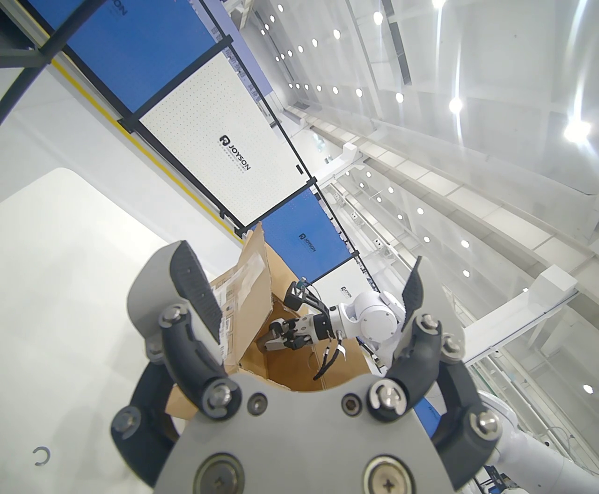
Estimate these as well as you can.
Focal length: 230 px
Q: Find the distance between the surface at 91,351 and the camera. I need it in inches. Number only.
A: 11.8
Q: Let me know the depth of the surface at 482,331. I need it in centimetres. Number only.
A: 535.1
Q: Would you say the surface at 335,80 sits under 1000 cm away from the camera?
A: Yes.
